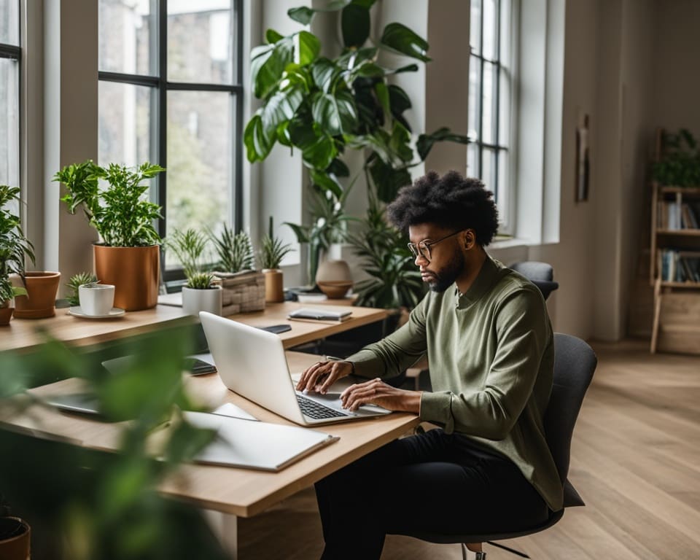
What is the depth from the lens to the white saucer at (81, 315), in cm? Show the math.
Edges: (67, 312), (125, 314)
Real span parallel to the image plane ≈ 19.1 cm
Span in pixels = √((125 - 67)² + (314 - 312)²) = 58 px
Focal length ≈ 840 px
Depth = focal length × real span / span in pixels = 840 × 19.1 / 58 = 276.6 cm
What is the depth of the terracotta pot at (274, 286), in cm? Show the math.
Edges: (272, 269), (274, 303)
Real span parallel to the image plane ≈ 14.8 cm
Span in pixels = √((274 - 272)² + (303 - 269)²) = 34 px
Depth = focal length × real span / span in pixels = 840 × 14.8 / 34 = 365.6 cm
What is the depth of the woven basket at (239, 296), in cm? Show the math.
Edges: (216, 280), (264, 280)
Real span parallel to the image plane ≈ 18.9 cm
Span in pixels = 264 - 216 = 48 px
Depth = focal length × real span / span in pixels = 840 × 18.9 / 48 = 330.7 cm
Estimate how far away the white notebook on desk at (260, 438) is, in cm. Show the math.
Edges: (188, 420), (338, 438)
Real span parallel to the image plane ≈ 31.4 cm
Span in pixels = √((338 - 188)² + (438 - 420)²) = 151 px
Depth = focal length × real span / span in pixels = 840 × 31.4 / 151 = 174.7 cm
